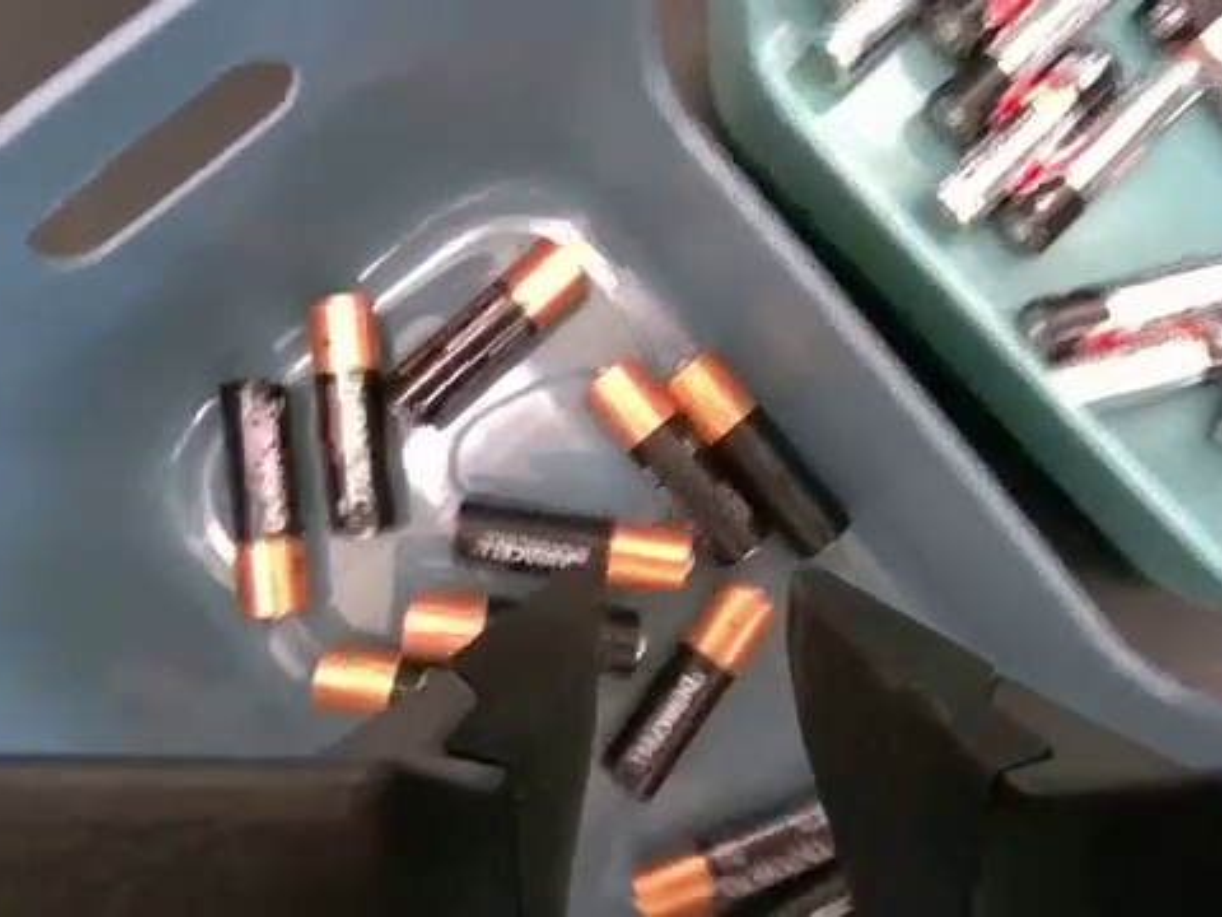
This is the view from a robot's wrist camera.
Question: Using the camera axes x right, y down, z forward, what are the x, y, z coordinates of the black AA battery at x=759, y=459 in cm?
Answer: 3.0, -0.2, 17.2

